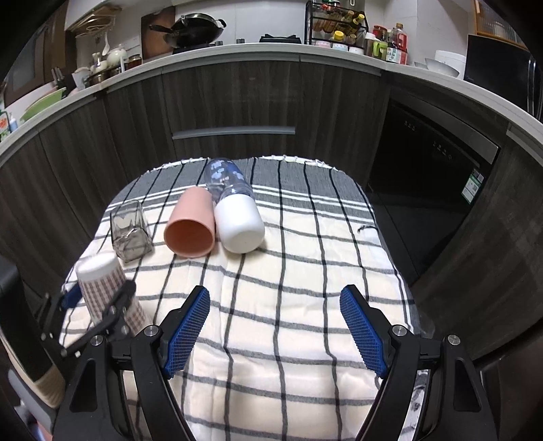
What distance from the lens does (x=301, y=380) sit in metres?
0.184

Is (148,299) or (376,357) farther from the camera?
(148,299)

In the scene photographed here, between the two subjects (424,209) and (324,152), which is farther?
(324,152)

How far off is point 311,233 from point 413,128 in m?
0.612

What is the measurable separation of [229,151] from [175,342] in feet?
3.221

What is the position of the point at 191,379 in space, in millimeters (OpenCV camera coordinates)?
(-92, 162, 176)

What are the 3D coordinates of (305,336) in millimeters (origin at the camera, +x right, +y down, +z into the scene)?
(35, 121, 221)

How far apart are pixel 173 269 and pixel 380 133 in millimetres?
995

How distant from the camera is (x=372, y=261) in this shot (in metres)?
0.298

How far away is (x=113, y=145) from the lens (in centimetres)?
81.6

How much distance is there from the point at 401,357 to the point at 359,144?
1020 mm

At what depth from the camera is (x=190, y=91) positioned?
2.296ft

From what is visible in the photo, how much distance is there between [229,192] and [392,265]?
279 mm

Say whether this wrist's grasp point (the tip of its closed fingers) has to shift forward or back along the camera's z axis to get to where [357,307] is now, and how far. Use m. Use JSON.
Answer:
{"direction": "back", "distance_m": 0.039}

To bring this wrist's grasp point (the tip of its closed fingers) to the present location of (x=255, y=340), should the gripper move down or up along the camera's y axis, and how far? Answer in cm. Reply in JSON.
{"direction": "down", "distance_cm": 8.6}

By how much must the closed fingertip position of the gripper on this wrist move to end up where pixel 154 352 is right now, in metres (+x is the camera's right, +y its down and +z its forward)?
(-0.048, 0.010, -0.068)

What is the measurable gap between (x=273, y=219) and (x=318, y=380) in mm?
259

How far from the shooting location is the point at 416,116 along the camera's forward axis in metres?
0.518

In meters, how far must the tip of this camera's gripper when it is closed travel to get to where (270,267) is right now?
0.163

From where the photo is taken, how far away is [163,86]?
65.8 centimetres

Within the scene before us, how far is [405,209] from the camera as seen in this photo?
0.684 meters

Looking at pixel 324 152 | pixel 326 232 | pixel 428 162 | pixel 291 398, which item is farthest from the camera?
pixel 324 152

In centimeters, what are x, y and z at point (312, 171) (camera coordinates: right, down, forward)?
(8.8, -14.6, 47.5)

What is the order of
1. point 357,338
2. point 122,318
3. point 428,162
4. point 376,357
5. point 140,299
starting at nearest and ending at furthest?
point 376,357 < point 357,338 < point 122,318 < point 140,299 < point 428,162

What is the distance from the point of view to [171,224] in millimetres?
252

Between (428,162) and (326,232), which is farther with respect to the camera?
(428,162)

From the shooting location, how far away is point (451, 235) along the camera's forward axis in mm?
433
